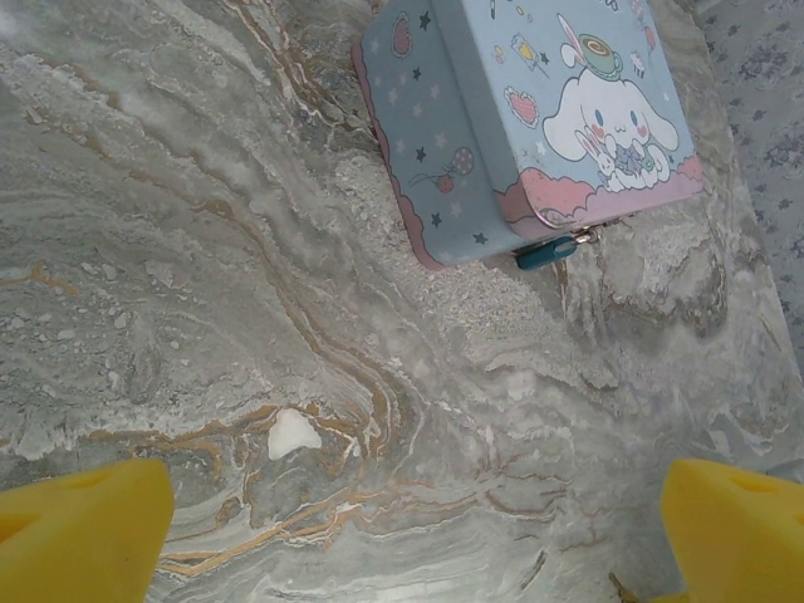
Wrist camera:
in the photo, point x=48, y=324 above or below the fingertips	Above.
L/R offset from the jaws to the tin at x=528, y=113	47 mm right.
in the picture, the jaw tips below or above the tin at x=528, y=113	Below.
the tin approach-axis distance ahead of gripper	139 mm.
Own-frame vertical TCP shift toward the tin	Up.
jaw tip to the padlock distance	211 mm.
